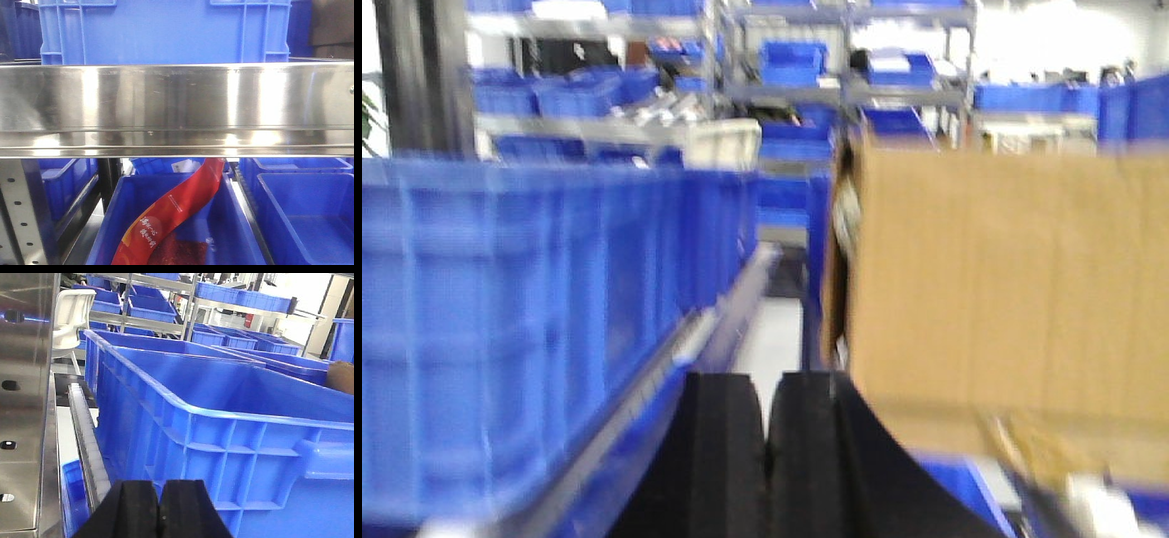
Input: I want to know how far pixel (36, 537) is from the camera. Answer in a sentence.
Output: Pixel (36, 537) lies at roughly 11.7 in from the camera.
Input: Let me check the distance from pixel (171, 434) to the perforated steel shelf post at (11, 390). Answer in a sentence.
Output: The Euclidean distance from pixel (171, 434) to the perforated steel shelf post at (11, 390) measures 4.9 in.
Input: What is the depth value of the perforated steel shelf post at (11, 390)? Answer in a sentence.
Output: The distance from the camera to the perforated steel shelf post at (11, 390) comes out to 9.2 in.
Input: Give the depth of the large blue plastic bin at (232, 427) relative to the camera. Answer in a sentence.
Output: In this image, the depth of the large blue plastic bin at (232, 427) is roughly 11.0 in.
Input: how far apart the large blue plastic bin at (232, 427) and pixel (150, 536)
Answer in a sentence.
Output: The large blue plastic bin at (232, 427) and pixel (150, 536) sit about 7.9 in from each other.
